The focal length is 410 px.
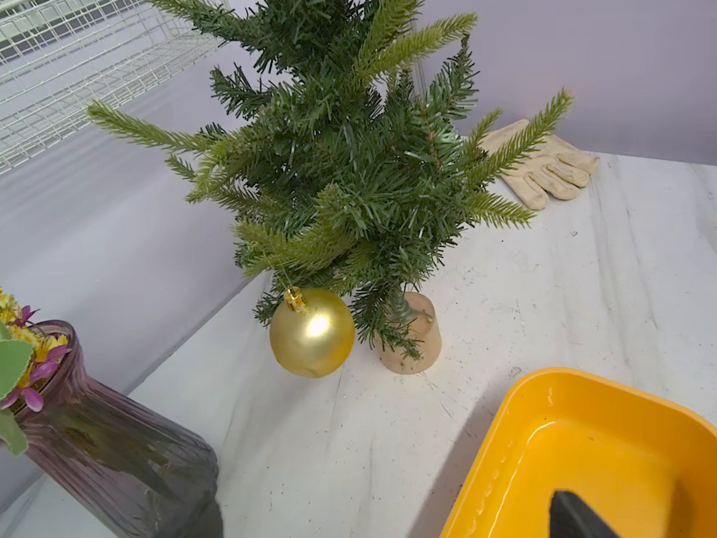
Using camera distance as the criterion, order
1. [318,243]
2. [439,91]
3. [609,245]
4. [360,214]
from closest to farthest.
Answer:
1. [360,214]
2. [318,243]
3. [439,91]
4. [609,245]

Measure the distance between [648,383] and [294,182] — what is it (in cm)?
37.3

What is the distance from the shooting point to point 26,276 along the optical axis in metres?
0.503

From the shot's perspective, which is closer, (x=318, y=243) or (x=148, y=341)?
(x=318, y=243)

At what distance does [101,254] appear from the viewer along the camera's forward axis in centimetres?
55.3

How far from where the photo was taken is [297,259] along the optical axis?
0.274 meters

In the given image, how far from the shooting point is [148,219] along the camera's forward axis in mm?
583

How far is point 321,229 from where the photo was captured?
0.921 ft

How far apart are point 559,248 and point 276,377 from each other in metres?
0.400

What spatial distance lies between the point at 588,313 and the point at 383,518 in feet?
0.989

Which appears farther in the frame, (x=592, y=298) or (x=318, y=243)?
(x=592, y=298)

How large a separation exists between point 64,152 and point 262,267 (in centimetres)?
34.3

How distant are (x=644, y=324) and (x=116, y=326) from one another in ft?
2.147

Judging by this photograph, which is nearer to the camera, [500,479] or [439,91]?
[439,91]

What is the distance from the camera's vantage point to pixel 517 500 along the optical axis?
1.110 feet

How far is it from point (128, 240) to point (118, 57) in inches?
8.09

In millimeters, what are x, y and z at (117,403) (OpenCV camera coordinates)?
(-204, 108, 369)

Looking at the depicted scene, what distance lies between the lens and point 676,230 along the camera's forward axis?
491 millimetres

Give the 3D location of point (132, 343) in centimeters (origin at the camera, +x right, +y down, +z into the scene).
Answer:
(-31.4, 9.9, 60.7)

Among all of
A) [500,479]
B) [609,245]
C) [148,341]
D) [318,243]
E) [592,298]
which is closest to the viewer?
[318,243]

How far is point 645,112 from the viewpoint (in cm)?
63.0

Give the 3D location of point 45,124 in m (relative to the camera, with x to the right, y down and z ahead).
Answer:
(-0.331, -0.143, 0.473)

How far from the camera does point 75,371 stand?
320mm
